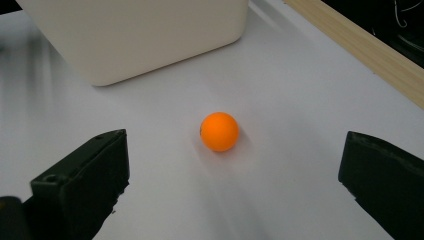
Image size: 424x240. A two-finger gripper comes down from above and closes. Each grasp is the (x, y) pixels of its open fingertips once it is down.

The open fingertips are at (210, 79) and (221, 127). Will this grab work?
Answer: No

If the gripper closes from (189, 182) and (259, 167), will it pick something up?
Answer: No

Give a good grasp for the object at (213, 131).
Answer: [[191, 139], [247, 137]]

